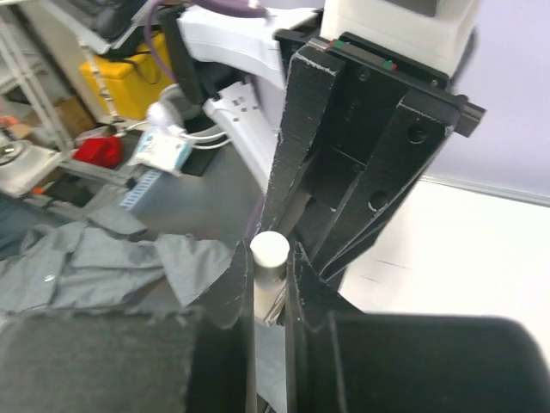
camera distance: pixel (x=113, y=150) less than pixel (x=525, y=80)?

No

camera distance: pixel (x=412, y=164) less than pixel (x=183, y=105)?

Yes

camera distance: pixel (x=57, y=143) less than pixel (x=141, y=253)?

No

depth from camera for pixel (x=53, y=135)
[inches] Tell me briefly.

Pixel (x=53, y=135) is at a depth of 89.7 in.

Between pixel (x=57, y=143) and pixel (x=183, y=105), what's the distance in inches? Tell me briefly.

Pixel (x=183, y=105) lies at a distance from pixel (x=57, y=143) of about 76.5 in.

